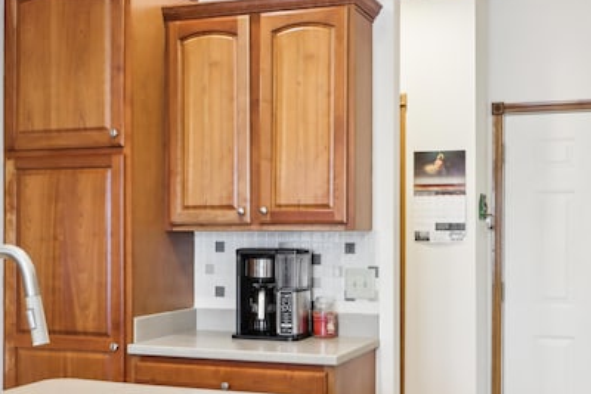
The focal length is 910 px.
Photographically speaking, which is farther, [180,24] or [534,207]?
[534,207]

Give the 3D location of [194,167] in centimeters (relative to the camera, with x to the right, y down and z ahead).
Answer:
(-42, -12, 380)

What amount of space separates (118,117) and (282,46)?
718 millimetres

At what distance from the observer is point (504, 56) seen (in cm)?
517

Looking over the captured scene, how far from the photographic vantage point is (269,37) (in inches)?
146

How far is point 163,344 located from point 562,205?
2.53 metres

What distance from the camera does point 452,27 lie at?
4.79 meters

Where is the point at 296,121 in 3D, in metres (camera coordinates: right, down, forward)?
(0.00, -0.30, 3.67)

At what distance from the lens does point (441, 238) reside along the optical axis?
15.7 feet

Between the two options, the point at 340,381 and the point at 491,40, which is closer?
the point at 340,381

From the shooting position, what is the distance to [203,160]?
3787 mm

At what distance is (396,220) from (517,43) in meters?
1.82

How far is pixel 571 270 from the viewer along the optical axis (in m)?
5.05

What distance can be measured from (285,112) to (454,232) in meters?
1.48

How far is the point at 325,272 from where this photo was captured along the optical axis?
3.95m

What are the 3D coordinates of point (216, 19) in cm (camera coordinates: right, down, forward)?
(-33, -73, 378)

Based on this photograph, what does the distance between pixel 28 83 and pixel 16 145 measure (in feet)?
0.85

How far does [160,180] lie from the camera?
150 inches

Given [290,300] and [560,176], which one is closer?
[290,300]

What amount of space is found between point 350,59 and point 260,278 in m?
0.98

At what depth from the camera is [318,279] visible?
3966mm
